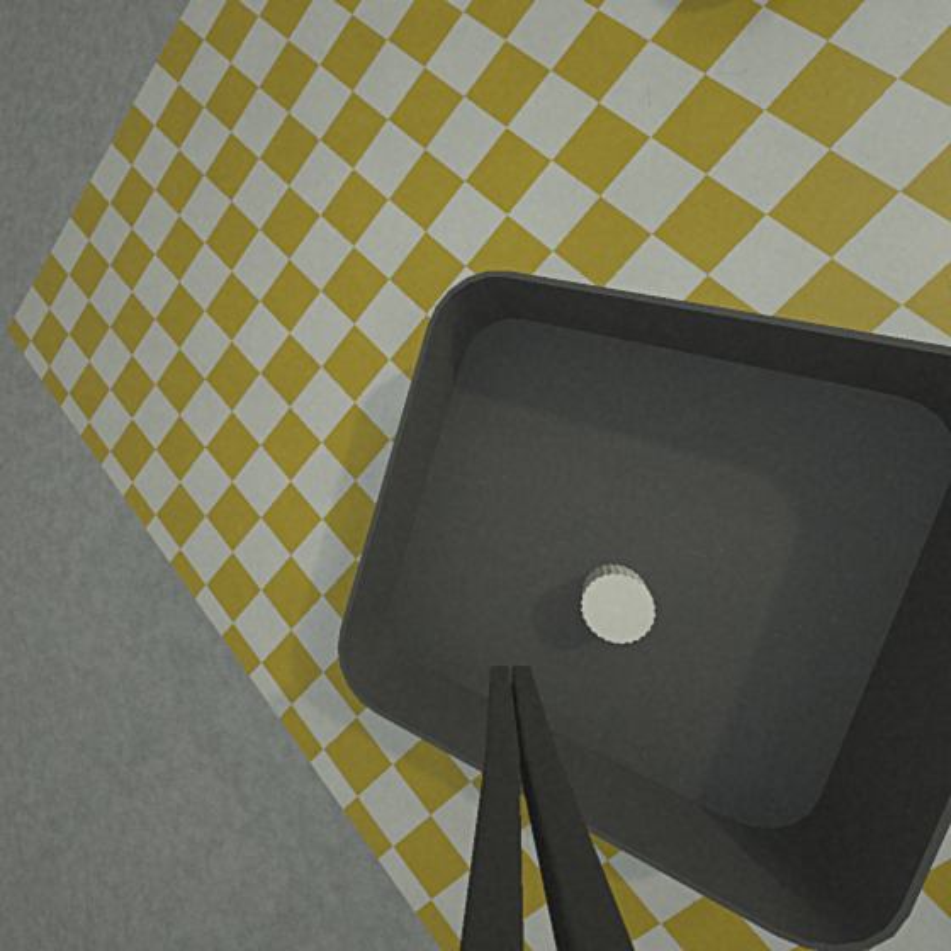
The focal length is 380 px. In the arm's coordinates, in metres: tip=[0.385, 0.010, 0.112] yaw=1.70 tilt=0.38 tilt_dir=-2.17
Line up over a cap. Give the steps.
Cap: at (617, 603)
Spot straight below the gripper: (551, 570)
Error right in the picture: about 0.033 m
Error up in the picture: about -0.009 m
Picture right, in the arm's axes = (cos(yaw), sin(yaw)) = (cos(1.70), sin(1.70)) = (-0.129, 0.992)
Picture up, in the arm's axes = (-sin(yaw), cos(yaw)) = (-0.992, -0.129)
Move = error right * picture right + error up * picture up = 0.033 * (-0.129, 0.992) + (-0.009) * (-0.992, -0.129) = (0.005, 0.034) m
Goal = tip + move = (0.385, 0.010) + (0.005, 0.034) = (0.390, 0.044) m
Distance to move = sqrt(0.005^2 + 0.034^2) = 0.034 m
Lined up already (within 0.02 m)? 0.034 >= 0.02, so no
